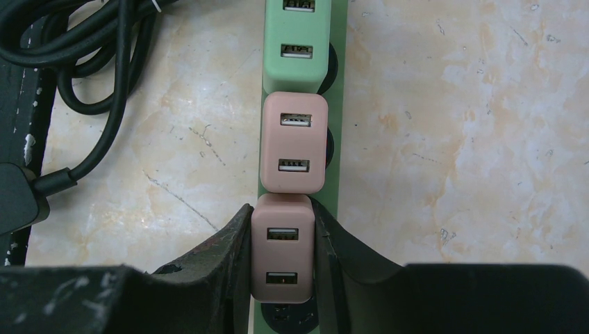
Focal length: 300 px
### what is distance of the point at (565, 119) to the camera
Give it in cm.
Roughly 21.0 centimeters.

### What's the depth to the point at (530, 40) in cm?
Roughly 20.4 centimeters.

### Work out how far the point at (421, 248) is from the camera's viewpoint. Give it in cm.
Roughly 20.6 centimeters.

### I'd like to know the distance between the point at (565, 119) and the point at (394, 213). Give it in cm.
Roughly 14.1 centimeters.

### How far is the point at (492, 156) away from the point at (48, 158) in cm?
Roughly 29.0 centimeters.

